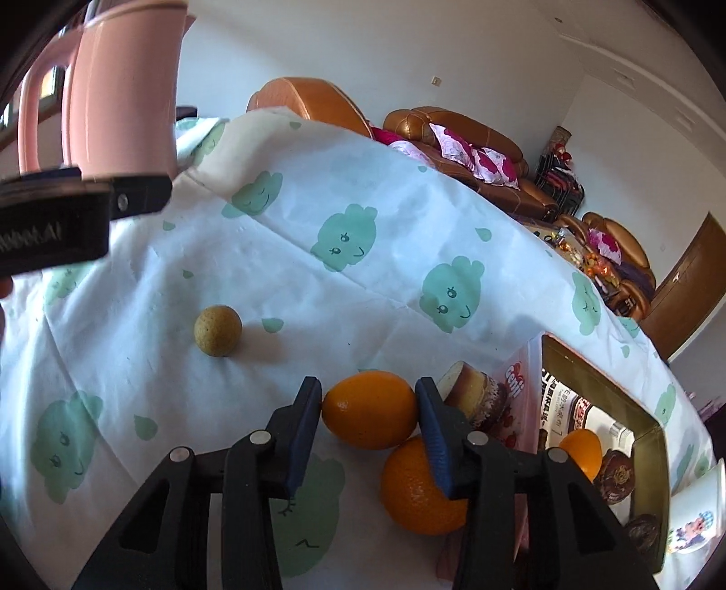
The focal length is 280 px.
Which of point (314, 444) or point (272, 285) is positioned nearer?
point (314, 444)

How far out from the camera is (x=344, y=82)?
1676 millimetres

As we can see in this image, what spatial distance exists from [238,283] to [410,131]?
2335 mm

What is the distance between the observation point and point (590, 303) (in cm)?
18.3

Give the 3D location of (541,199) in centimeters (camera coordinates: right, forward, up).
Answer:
(206.3, 260.8, 133.8)

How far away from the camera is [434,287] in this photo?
203mm

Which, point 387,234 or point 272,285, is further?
point 387,234

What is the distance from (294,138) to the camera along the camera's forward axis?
22.4 cm

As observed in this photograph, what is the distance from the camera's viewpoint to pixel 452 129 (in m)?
2.08

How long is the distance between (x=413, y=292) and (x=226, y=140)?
248 mm

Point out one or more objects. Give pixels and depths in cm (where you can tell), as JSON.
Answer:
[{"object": "small yellow-green fruit", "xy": [218, 330], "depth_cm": 12.0}, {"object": "cut brown fruit", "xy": [477, 395], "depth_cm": 12.4}, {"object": "fruit tin", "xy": [654, 425]}, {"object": "cartoon mug", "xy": [694, 523]}, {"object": "orange", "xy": [370, 409], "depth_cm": 10.5}]

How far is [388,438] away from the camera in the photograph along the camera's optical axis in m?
0.10

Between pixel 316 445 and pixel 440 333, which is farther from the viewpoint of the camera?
pixel 440 333

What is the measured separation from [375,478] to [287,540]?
5.0 centimetres

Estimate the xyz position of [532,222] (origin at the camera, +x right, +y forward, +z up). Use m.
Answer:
(1.148, 1.599, 0.624)

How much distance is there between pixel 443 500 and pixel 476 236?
18.2 cm

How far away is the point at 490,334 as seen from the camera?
191 millimetres

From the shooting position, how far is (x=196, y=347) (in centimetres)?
12.8
